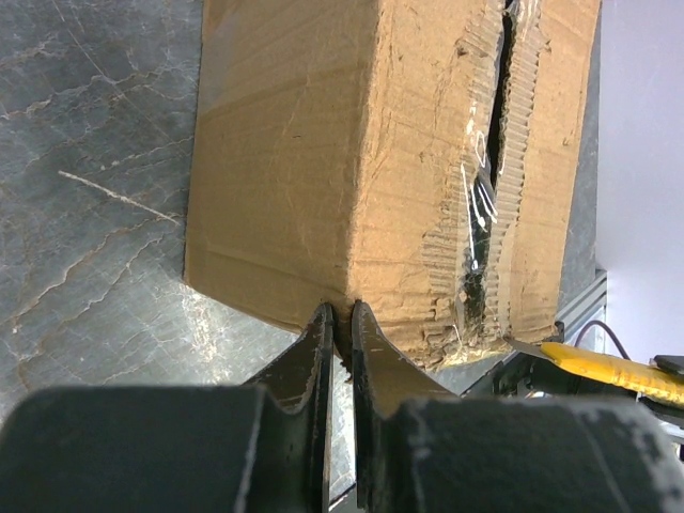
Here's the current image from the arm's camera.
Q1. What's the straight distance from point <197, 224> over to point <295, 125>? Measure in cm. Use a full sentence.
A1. The segment joining point <197, 224> and point <295, 125> has a length of 11.9 centimetres.

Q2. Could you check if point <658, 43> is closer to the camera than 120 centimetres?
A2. Yes

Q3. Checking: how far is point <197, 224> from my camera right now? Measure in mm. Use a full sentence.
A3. Along the camera's viewing axis, point <197, 224> is 254 millimetres out.

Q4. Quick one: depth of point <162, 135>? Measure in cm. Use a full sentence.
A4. The distance from the camera to point <162, 135> is 25.4 centimetres.

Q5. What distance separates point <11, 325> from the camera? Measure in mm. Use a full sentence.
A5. In camera coordinates, point <11, 325> has a depth of 218 millimetres.

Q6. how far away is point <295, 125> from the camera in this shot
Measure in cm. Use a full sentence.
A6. The estimated depth of point <295, 125> from the camera is 16.4 centimetres.

